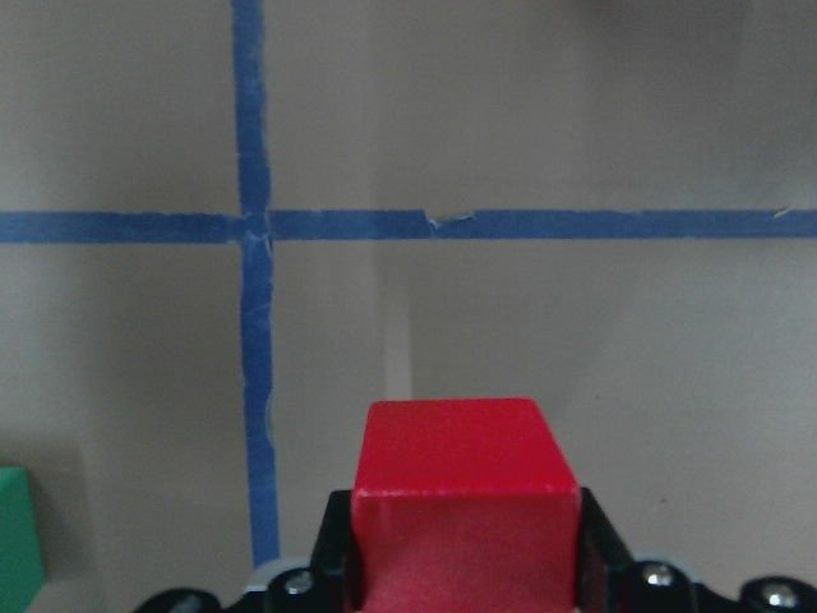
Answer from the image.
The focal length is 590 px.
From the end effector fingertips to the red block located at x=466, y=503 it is 27 millimeters.
